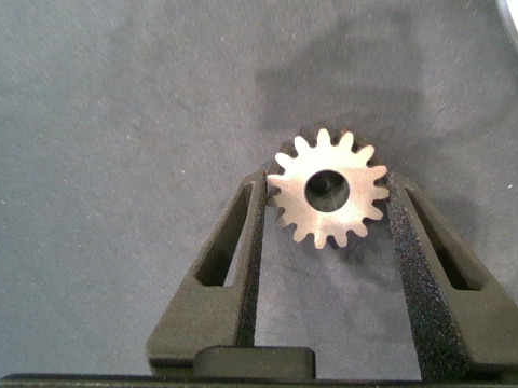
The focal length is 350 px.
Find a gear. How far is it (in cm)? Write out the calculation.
Position in the image: (326, 197)
Edges: (322, 128), (332, 237)
Span in pixels = √((332 − 322)² + (237 − 128)²) = 109 px
Physical span ≈ 3.9 cm
Depth = focal length × physical span / span in pixels = 350 × 3.9 / 109 = 12.5 cm
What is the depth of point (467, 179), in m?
0.140
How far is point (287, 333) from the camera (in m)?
0.170
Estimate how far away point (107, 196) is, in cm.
15.3
